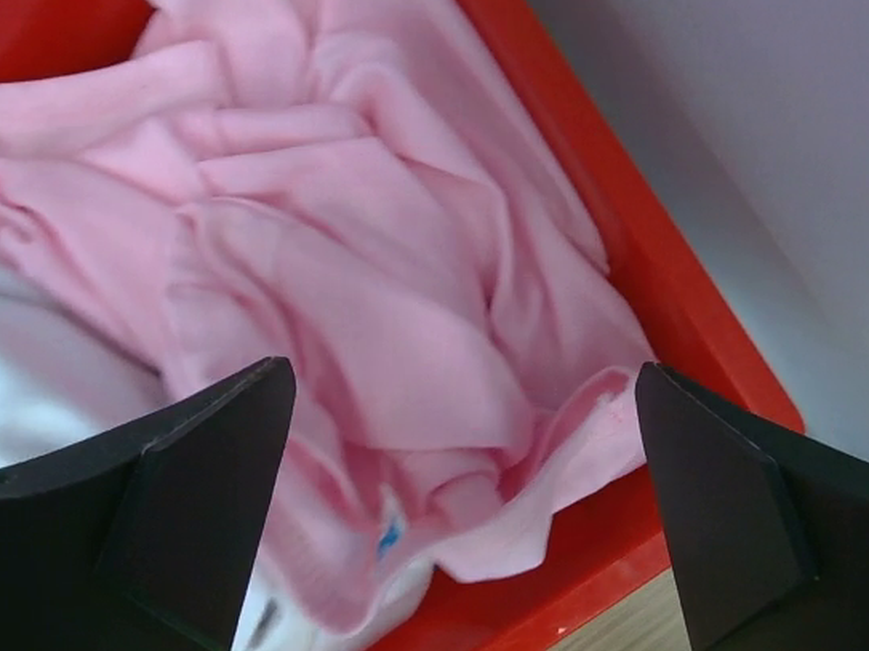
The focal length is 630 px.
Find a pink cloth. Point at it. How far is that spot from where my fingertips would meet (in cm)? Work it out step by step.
Where the fingertips would meet: at (459, 377), depth ≈ 14.9 cm
Pink cloth: at (311, 178), depth ≈ 21.6 cm
Forward = object depth - fingertip depth = 21.6 - 14.9 = 6.7 cm
Right of the fingertips ≈ -5.2 cm
Down from the fingertips ≈ -6.1 cm
Total distance = √(forward² + right² + down²) = √(6.7² + (-5.2)² + (-6.1)²) = 10.4 cm
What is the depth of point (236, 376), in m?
0.131
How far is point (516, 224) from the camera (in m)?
0.219
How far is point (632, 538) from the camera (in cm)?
20.7
